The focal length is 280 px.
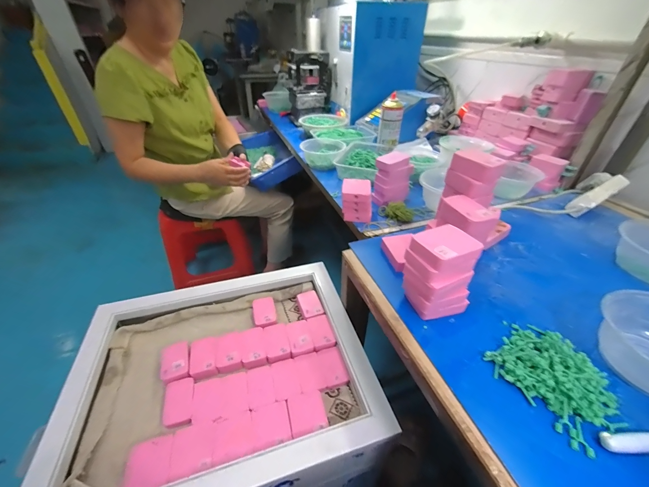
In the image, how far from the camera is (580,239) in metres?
0.547

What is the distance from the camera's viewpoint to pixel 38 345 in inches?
62.09

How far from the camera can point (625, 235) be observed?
47.4 cm

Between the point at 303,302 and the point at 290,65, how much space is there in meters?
0.961

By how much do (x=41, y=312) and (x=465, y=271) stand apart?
2.248 m

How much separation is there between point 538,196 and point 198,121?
104.2cm

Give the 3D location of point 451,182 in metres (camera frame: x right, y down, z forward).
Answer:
(0.218, -0.105, 0.475)

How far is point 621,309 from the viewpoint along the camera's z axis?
36.3 cm

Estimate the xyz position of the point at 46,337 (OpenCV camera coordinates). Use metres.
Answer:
(-1.585, 0.537, 1.580)

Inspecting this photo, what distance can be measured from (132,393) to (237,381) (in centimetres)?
18.7

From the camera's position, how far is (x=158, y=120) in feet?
2.644

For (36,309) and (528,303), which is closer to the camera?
(528,303)

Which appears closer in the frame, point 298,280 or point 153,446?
point 153,446

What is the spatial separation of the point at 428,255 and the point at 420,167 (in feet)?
1.492

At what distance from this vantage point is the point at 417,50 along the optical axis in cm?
101.1

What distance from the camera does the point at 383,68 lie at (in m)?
1.016

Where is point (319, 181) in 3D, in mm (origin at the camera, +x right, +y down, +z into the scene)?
(-14, -177, 796)

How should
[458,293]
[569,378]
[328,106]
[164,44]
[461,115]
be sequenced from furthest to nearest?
[328,106], [461,115], [164,44], [458,293], [569,378]

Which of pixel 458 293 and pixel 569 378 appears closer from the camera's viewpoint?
pixel 569 378

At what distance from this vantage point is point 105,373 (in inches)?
19.87

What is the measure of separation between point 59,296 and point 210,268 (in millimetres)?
1078

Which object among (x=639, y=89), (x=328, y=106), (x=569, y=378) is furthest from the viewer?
(x=328, y=106)

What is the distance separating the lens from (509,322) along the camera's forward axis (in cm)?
38.4
